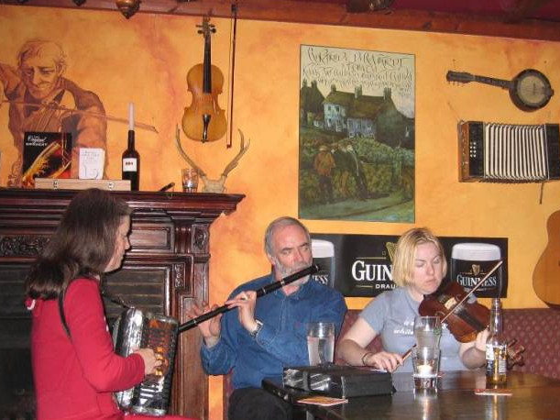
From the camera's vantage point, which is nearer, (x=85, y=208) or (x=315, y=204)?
(x=85, y=208)

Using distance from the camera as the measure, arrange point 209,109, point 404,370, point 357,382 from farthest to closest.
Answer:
point 209,109 > point 404,370 > point 357,382

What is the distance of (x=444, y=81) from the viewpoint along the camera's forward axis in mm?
4557

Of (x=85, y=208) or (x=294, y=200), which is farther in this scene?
(x=294, y=200)

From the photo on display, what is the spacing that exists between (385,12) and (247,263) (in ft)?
6.18

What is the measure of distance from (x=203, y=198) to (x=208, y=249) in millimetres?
351

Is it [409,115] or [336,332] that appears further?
[409,115]

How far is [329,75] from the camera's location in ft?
14.4

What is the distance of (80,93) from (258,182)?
1.25m

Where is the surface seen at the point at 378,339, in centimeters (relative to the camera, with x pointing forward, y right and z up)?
(391, 58, -76)

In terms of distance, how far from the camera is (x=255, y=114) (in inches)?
169

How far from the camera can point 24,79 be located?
13.4 feet

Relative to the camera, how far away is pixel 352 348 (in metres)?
3.04

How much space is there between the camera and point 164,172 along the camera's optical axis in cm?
419

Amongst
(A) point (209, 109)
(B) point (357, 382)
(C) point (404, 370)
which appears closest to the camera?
(B) point (357, 382)

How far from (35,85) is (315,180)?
1.85 m

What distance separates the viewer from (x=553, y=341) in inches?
161

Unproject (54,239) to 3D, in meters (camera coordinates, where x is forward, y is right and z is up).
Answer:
(2.41, -0.82, -0.11)

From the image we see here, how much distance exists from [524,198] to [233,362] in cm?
245

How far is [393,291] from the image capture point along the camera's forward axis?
10.8ft

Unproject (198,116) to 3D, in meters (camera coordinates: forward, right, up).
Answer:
(4.10, -0.50, 0.58)

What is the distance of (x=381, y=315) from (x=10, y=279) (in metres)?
2.19

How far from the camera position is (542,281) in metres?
4.45
